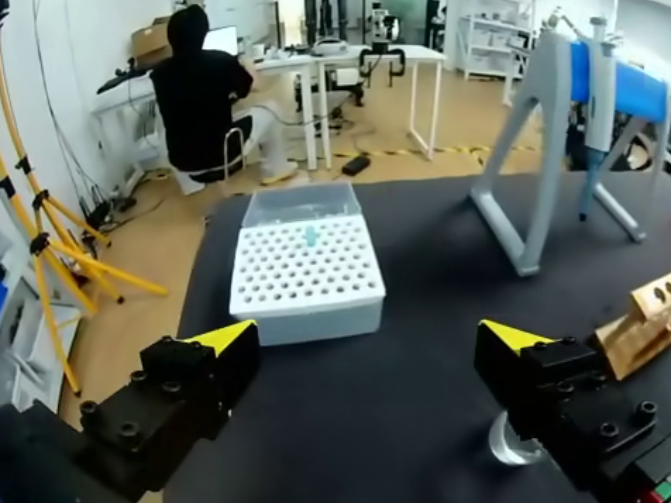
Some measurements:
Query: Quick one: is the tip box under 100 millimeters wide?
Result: no
